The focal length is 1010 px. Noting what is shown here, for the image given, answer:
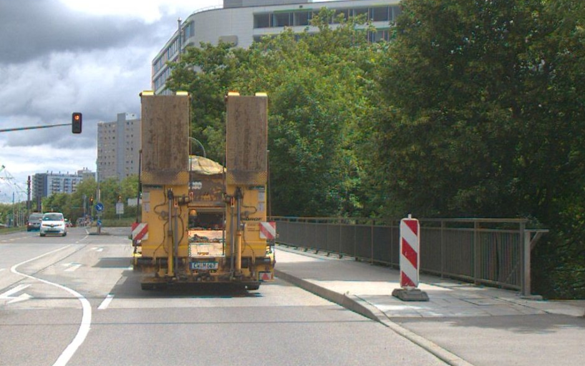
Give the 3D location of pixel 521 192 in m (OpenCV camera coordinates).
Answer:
(5.27, 0.22, 23.67)

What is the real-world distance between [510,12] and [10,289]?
11.8 metres

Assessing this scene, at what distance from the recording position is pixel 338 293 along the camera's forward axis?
17.2 metres

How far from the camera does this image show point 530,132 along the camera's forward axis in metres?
22.2

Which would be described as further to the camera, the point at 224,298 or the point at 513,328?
the point at 224,298

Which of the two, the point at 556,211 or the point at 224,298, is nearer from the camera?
the point at 224,298

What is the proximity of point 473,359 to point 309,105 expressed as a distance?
1766 inches

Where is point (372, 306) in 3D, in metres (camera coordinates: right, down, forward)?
(1.16, 1.72, 14.80)

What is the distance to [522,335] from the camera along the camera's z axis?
1214 cm

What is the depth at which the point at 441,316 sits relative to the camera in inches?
562

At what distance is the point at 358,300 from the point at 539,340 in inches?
173

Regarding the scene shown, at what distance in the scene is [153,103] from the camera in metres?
17.4

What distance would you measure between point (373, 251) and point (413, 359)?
1682cm

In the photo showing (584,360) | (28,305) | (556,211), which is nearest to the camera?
(584,360)

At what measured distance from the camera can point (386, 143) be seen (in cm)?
2295

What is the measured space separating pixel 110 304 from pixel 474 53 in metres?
10.8

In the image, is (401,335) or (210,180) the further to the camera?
(210,180)

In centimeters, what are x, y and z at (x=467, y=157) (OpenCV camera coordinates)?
(379, -53, 2220)

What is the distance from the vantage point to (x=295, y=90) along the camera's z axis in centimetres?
5517

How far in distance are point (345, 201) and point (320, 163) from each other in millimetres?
5157

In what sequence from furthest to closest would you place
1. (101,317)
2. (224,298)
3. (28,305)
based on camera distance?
1. (224,298)
2. (28,305)
3. (101,317)

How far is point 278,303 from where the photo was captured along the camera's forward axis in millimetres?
16766

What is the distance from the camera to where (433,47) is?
23182 millimetres
